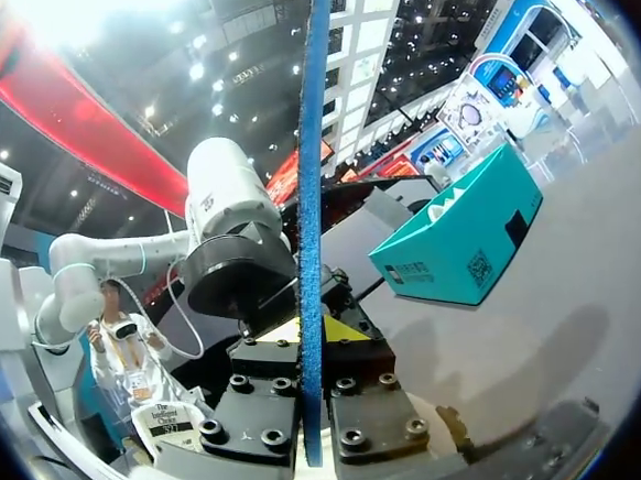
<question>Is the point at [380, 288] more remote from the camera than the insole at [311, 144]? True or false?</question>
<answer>true</answer>
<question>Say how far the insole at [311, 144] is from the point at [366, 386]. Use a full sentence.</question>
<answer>From the insole at [311, 144] to the point at [366, 386] it is 0.3 feet.</answer>
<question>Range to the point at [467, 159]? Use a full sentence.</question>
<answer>The camera is separated from the point at [467, 159] by 18.3 feet.</answer>
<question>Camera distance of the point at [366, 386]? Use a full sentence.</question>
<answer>The point at [366, 386] appears at a camera distance of 0.2 feet.</answer>
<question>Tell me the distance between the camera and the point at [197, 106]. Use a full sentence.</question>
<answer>The z-distance from the camera to the point at [197, 106] is 14.9 feet.</answer>
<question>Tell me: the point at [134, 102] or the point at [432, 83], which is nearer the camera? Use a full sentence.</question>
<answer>Weighing the point at [134, 102] against the point at [432, 83] for camera distance, the nearer is the point at [134, 102].</answer>
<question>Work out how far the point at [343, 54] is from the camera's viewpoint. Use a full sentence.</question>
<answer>Looking through the camera, the point at [343, 54] is about 16.5 feet away.</answer>
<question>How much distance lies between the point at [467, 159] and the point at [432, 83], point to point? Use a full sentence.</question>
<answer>Taking depth into account, the point at [467, 159] and the point at [432, 83] are 12.7 feet apart.</answer>
